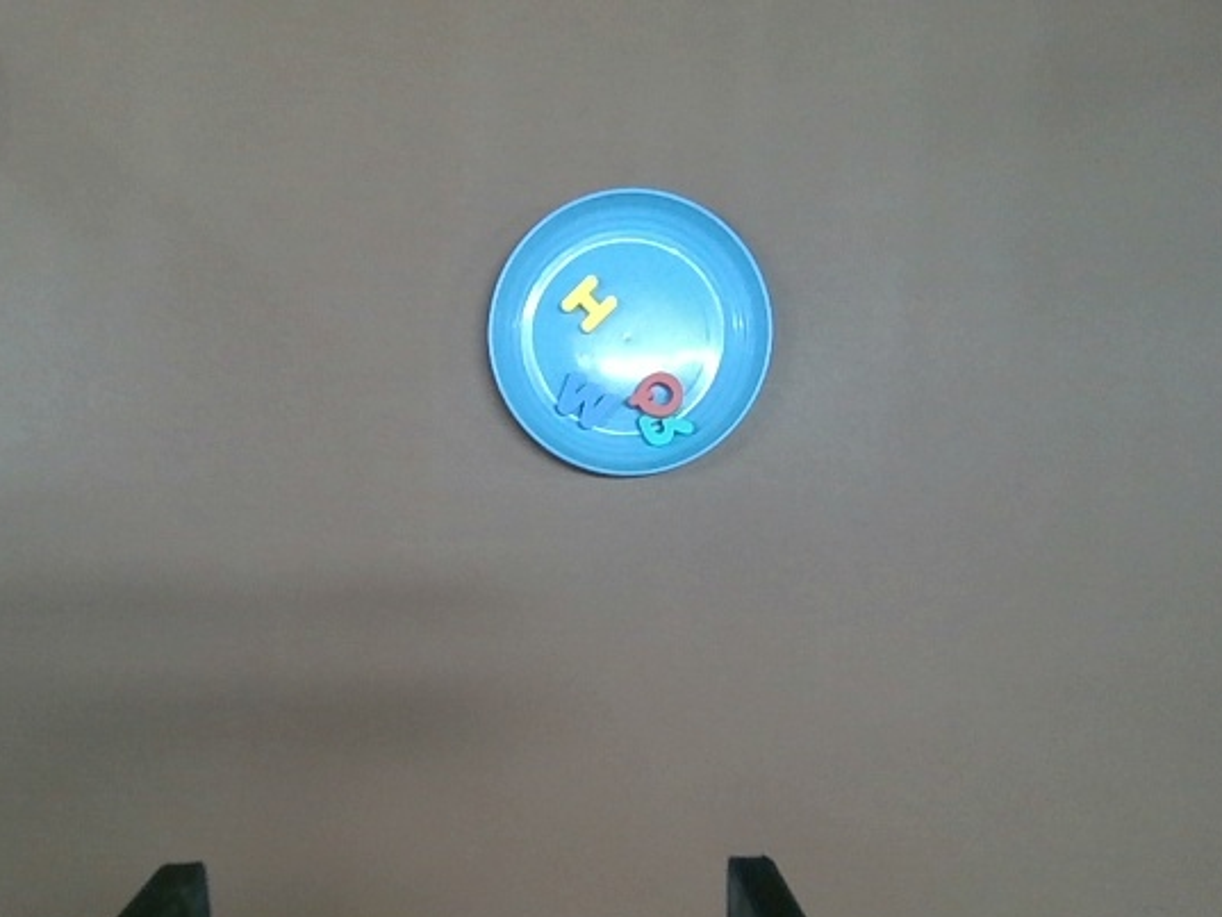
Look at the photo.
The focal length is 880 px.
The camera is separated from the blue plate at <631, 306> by 0.63 meters.
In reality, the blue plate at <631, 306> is 0.20 meters wide.
